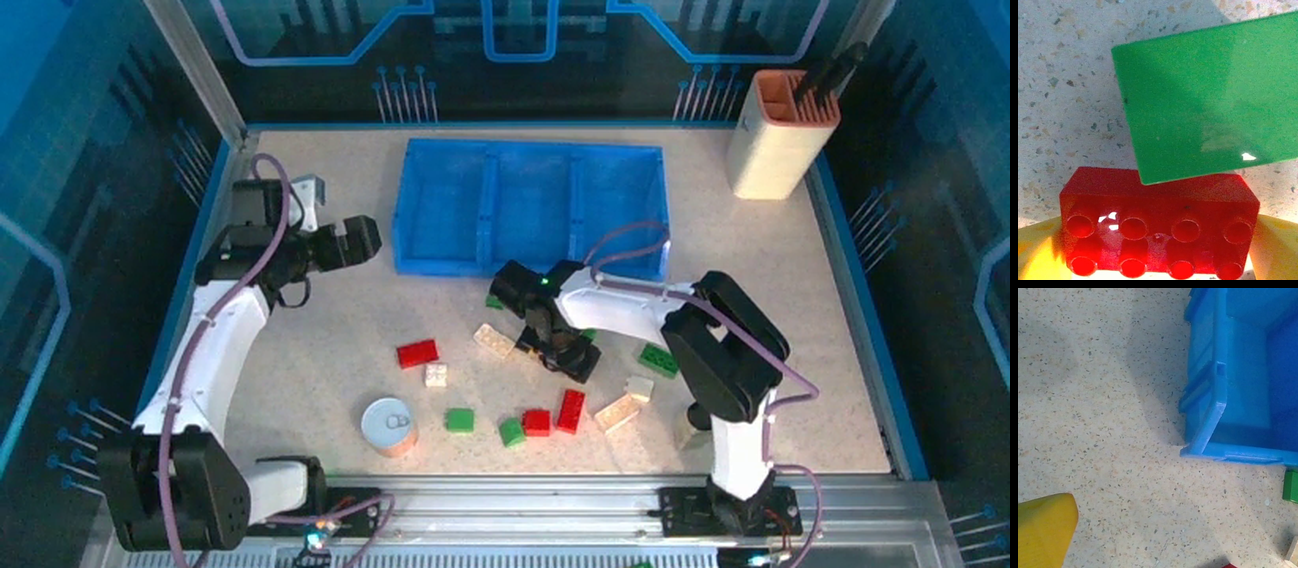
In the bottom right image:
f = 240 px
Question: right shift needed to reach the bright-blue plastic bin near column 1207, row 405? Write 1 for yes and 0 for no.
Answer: 1

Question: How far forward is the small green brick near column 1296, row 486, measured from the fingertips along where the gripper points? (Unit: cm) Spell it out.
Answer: eighteen centimetres

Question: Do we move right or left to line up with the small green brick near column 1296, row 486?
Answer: right

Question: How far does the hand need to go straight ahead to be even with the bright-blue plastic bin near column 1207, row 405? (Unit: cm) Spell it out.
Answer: fourteen centimetres

